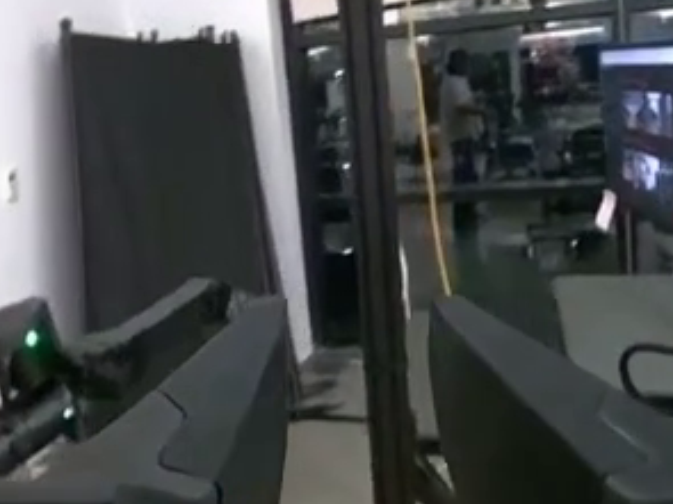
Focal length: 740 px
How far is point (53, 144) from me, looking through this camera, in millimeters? ~3209 mm.
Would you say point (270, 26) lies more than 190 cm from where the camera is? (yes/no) Yes.
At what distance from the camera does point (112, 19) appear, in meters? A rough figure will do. ~3.52 m.
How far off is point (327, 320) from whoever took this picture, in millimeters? ~4309 mm.
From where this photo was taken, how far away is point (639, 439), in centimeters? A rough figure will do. ~7 cm.
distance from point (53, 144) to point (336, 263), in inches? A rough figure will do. ~67 in.
